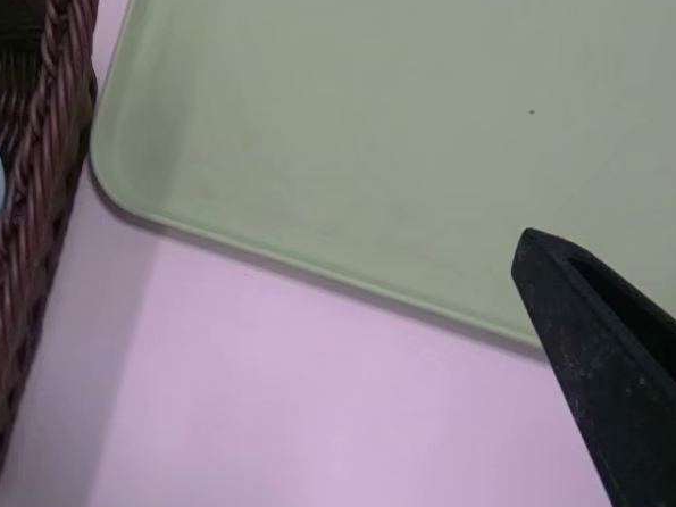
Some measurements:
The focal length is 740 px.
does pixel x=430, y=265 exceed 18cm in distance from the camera yes
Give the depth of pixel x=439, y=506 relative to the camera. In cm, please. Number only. 31.8
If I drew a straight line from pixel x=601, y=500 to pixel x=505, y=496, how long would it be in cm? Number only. 3.5
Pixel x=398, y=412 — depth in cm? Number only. 32.1
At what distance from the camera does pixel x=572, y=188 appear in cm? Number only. 31.2
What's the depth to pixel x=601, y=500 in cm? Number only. 31.1
